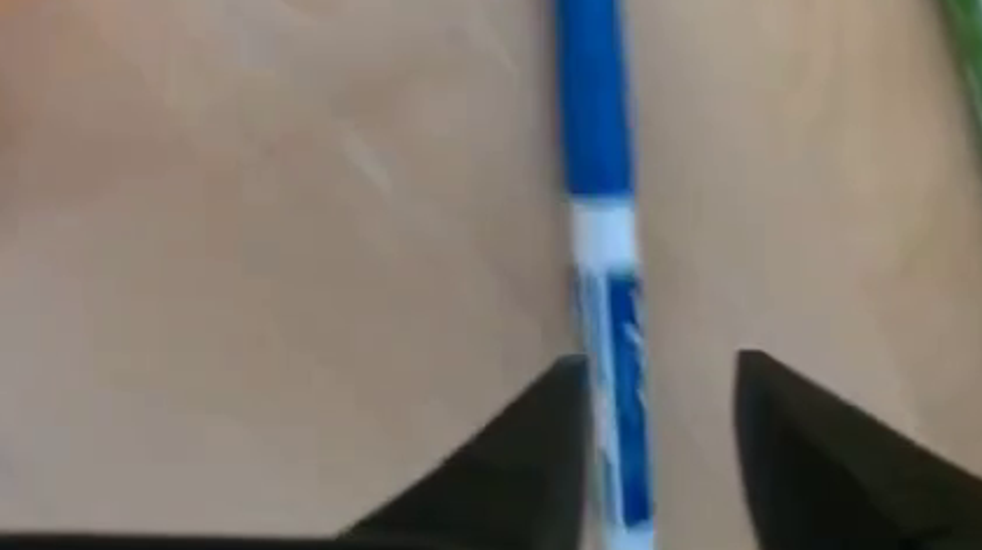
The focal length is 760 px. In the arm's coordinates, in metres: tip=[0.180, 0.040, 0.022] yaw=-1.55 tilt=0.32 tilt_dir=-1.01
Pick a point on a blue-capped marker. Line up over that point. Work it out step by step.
Blue-capped marker: at (591, 180)
Going straight down, the gripper lands at: (604, 332)
Gap right in the image ≈ -0.001 m
Gap up in the image ≈ 0.026 m
Image right, in the arm's axes = (cos(yaw), sin(yaw)) = (cos(-1.55), sin(-1.55)) = (0.021, -1.000)
Image up, in the arm's axes = (-sin(yaw), cos(yaw)) = (1.000, 0.021)
Move = gap right * image right + gap up * image up = -0.001 * (0.021, -1.000) + 0.026 * (1.000, 0.021) = (0.026, 0.002) m
Goal = tip + move = (0.180, 0.040) + (0.026, 0.002) = (0.206, 0.042) m
Length of the move = sqrt(0.026^2 + 0.002^2) = 0.026 m
Lined up before moving (within 0.02 m)? 0.026 >= 0.02, so no
